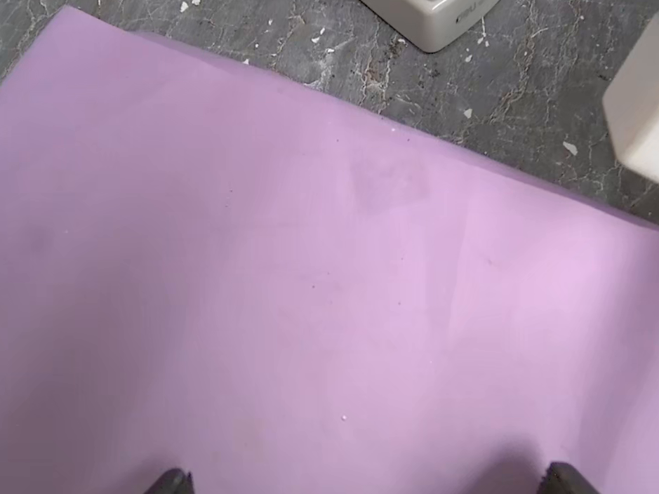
From the camera, how far is the point at [636, 352]? Tell me briefly. -> Approximately 9.4 cm.
Please give distance of the paper at [276, 271] from the point at [643, 444]. Tell me briefly. -> Estimated: 8.7 cm.
So how far away from us is the paper at [276, 271] in this picture? Tell me briefly. -> Around 11.9 cm.
